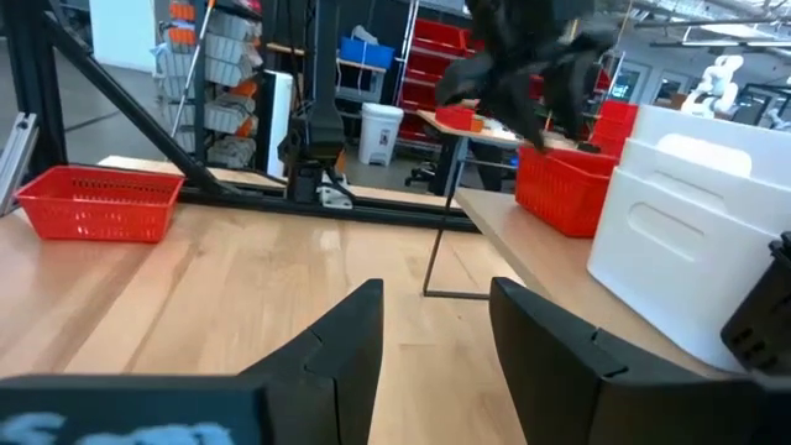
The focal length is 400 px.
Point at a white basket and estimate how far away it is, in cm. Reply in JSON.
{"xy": [680, 258], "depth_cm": 21.6}
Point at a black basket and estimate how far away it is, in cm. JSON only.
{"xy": [757, 331], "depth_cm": 17.9}
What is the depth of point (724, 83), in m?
2.77
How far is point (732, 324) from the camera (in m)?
0.19
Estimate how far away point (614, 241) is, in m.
0.26
